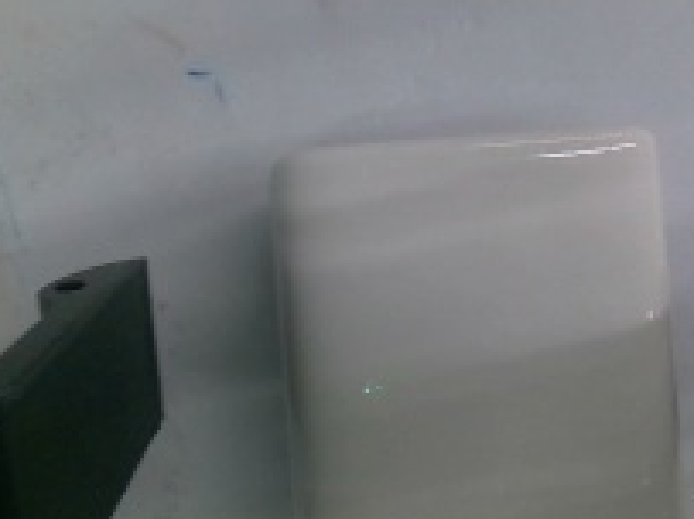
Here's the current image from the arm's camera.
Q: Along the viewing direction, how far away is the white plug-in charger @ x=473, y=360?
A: About 8.5 centimeters.
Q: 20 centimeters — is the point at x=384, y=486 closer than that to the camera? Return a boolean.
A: True
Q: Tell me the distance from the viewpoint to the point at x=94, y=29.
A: About 11.5 centimeters.
